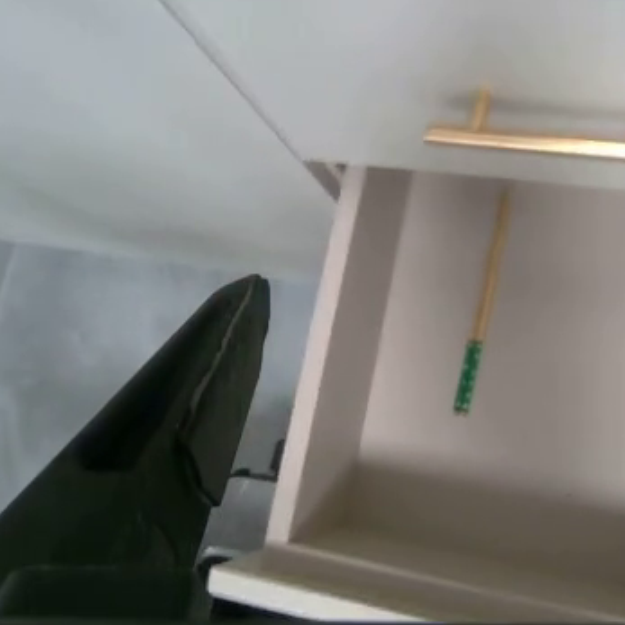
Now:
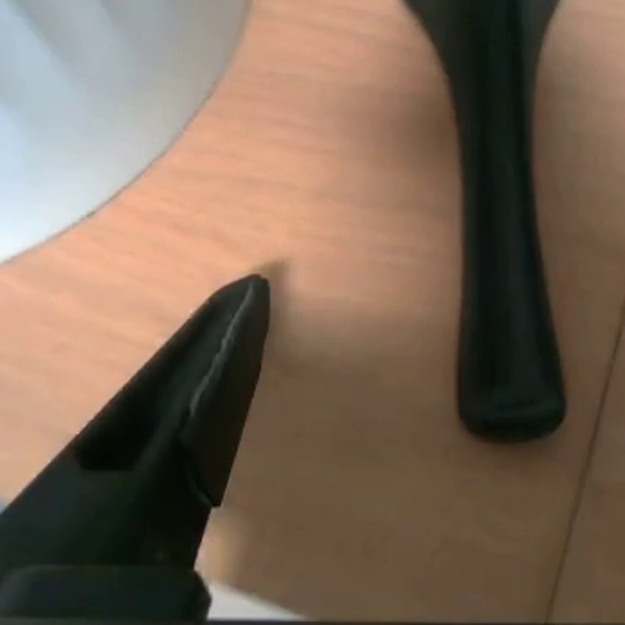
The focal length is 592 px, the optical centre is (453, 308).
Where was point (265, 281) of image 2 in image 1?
on the gripper
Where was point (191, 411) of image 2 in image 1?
on the gripper
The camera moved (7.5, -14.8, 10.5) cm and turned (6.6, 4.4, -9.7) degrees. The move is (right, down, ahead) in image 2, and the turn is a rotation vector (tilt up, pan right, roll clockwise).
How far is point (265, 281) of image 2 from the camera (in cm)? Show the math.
Same point in image 1: it moves with the camera, so can't triangulate
Depth ~ 13.5 cm
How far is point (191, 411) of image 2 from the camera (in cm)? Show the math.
Same point in image 1: it moves with the camera, so can't triangulate
Depth ~ 9.0 cm
